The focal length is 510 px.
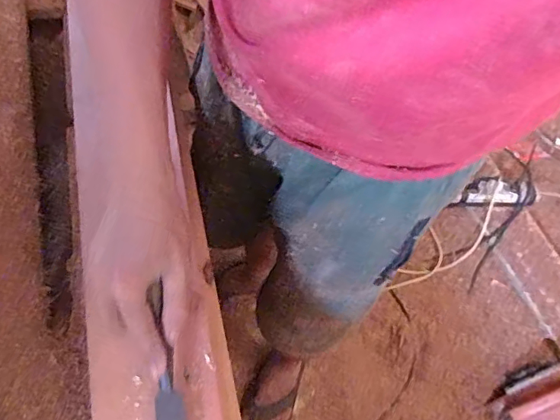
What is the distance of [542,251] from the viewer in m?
1.498

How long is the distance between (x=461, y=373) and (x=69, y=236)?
1.029 meters

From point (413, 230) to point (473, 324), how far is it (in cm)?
94.4

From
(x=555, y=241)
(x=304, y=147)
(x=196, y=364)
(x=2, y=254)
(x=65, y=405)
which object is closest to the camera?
(x=196, y=364)

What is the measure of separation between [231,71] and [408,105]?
0.843 feet

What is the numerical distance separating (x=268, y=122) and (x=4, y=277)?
15.70 inches

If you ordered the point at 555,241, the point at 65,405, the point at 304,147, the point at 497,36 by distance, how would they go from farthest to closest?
the point at 555,241, the point at 65,405, the point at 304,147, the point at 497,36

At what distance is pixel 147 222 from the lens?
0.377 meters

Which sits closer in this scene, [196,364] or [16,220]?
[196,364]

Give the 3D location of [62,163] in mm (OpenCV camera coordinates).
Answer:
(-329, -71, 728)

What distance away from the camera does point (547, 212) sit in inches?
65.23

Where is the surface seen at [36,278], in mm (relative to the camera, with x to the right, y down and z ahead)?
(-319, 90, 621)

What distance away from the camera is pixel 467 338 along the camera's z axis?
1363 mm

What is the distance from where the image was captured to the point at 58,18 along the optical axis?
839 millimetres

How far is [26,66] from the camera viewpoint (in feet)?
2.460

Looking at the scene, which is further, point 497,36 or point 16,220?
point 16,220

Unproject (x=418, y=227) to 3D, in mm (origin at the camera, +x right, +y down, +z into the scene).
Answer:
(138, 19, 552)

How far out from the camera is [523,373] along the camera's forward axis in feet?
4.304

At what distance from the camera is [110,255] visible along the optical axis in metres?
0.368

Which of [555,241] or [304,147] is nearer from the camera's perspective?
[304,147]

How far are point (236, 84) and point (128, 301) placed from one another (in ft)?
0.826

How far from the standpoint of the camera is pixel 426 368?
1.310 meters

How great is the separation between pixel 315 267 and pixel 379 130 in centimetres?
30.5
